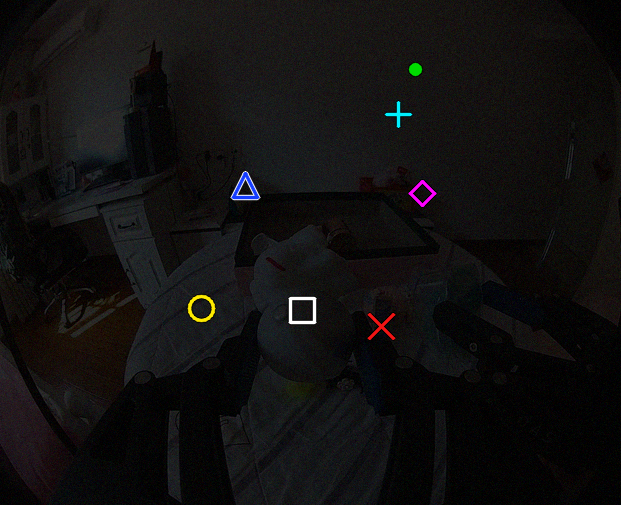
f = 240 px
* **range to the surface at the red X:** 22.8 cm
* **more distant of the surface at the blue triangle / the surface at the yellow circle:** the surface at the blue triangle
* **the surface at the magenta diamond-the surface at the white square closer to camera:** the surface at the white square
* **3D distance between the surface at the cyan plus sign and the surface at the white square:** 159.8 cm
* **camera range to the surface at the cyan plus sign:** 125.3 cm
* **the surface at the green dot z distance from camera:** 108.1 cm
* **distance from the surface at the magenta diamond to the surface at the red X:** 160.6 cm
